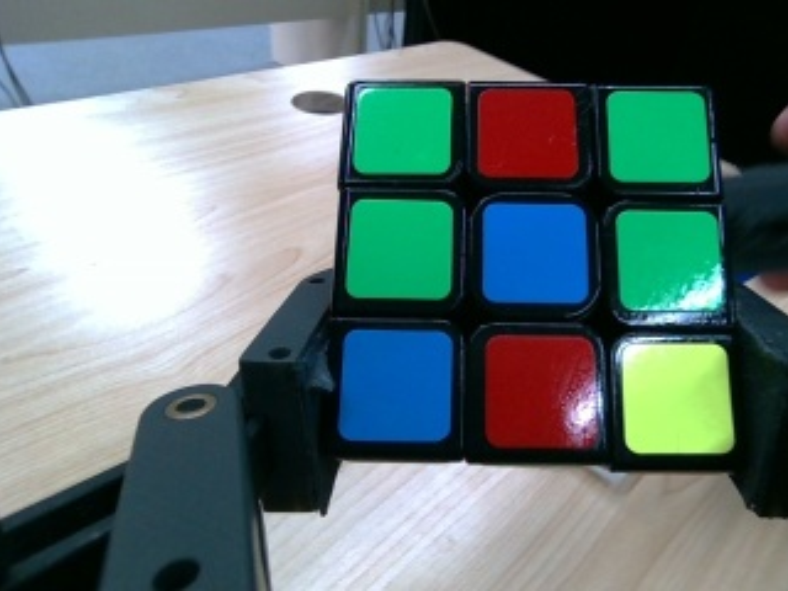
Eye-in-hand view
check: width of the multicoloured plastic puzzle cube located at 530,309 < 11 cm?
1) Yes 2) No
1
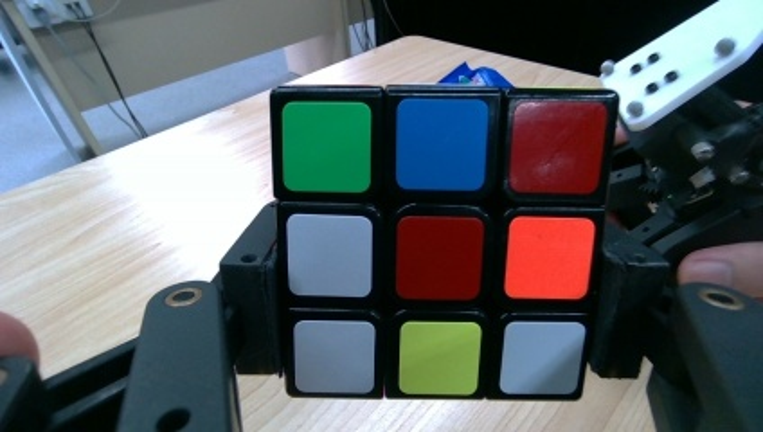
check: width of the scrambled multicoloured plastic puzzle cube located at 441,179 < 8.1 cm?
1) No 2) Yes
2
